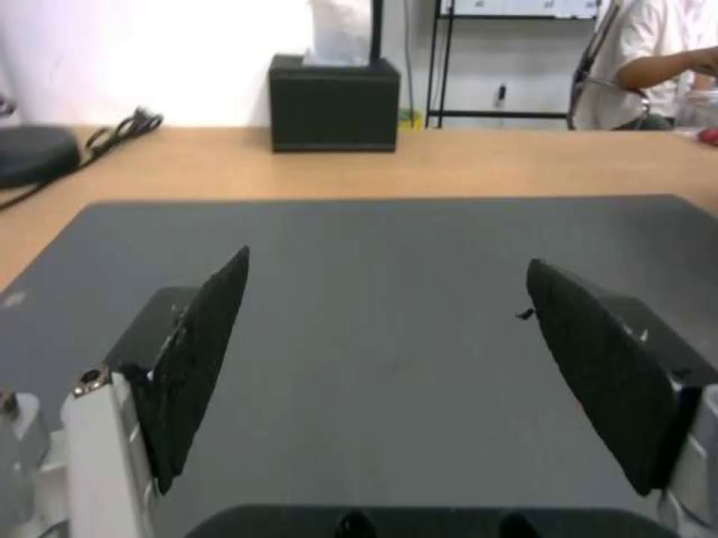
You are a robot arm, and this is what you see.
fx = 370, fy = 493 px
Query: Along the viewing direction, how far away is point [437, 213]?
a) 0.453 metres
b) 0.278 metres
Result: a) 0.453 metres
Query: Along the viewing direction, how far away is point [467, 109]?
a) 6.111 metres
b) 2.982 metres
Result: b) 2.982 metres
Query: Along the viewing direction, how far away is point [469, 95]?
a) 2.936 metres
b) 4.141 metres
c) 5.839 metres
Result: a) 2.936 metres
